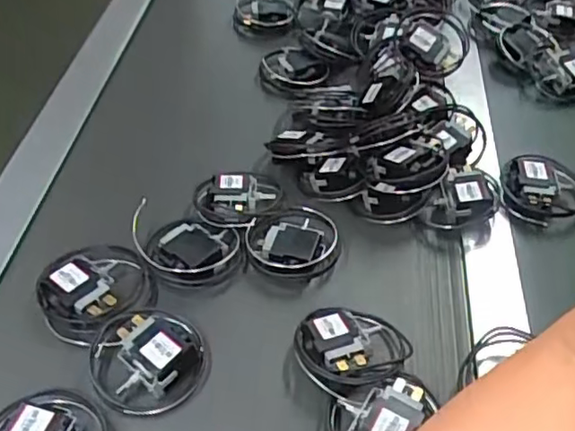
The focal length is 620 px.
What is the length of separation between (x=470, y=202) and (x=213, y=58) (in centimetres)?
50.2

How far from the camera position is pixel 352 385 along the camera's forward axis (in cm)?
43.6

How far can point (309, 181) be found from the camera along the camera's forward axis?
2.001ft

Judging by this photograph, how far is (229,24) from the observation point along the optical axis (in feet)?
2.739

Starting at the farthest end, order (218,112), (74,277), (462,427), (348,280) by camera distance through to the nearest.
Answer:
(218,112), (348,280), (74,277), (462,427)

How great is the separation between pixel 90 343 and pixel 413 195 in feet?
0.996

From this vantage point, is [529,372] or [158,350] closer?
[529,372]

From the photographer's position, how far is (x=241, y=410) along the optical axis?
0.469 meters

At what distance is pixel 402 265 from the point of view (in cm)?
55.2

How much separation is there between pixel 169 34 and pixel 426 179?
0.505 metres

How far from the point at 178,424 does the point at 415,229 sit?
272mm

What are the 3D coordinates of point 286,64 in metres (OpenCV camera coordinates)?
(-0.001, -0.180, 0.742)

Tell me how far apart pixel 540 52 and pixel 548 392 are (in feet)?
1.919

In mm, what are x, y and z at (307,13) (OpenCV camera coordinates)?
(27, -279, 857)

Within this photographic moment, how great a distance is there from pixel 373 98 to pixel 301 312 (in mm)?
266

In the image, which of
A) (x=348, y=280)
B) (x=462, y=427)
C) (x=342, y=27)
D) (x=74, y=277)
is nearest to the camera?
(x=462, y=427)

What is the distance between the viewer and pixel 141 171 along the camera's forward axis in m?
1.203

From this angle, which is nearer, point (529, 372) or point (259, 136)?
point (529, 372)

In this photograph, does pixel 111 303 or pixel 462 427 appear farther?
pixel 111 303

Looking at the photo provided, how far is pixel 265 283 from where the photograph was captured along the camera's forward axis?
52.4 centimetres

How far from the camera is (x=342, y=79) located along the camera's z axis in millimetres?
754

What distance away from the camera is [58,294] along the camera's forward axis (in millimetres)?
481

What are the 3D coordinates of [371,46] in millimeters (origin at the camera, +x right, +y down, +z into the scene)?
(104, -208, 758)
